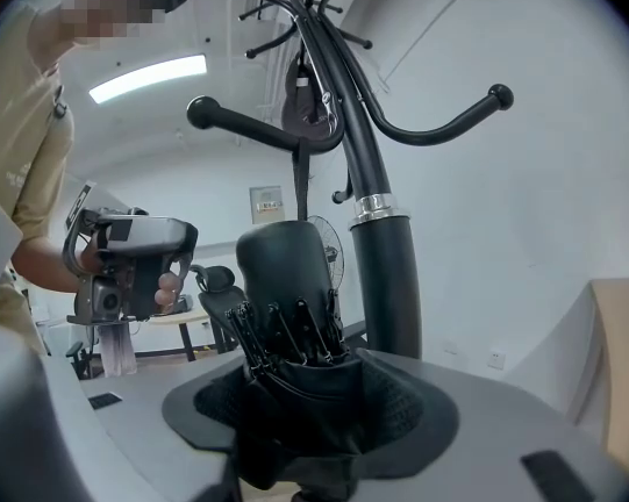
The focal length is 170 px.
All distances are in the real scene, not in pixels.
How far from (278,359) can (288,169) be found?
122.78 inches

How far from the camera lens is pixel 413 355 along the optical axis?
0.118 metres

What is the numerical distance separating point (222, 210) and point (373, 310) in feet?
9.061

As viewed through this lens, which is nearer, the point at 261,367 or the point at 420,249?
the point at 261,367

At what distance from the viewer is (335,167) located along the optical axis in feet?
6.368

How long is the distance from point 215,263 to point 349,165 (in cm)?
261.9

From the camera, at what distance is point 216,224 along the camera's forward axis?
2.361 m

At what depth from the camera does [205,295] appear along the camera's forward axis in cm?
67.8

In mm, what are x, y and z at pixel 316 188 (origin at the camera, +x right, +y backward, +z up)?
(38, -2536, 919)

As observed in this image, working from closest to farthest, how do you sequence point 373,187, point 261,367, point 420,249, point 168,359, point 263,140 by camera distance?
point 261,367 → point 263,140 → point 373,187 → point 420,249 → point 168,359

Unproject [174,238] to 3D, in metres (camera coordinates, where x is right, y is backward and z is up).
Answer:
(-0.105, -0.111, 0.011)

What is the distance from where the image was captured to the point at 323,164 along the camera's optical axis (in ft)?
7.246

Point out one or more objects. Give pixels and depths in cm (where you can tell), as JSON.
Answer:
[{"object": "coat stand", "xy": [364, 126], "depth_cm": 14.0}, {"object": "umbrella", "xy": [294, 312], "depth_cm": 8.9}, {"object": "bright chromed ring", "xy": [371, 208]}]

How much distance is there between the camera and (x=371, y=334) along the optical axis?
131mm

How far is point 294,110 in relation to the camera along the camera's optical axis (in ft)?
1.254

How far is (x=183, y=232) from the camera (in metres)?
0.115

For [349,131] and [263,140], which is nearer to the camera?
[263,140]

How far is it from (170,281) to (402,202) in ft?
4.197
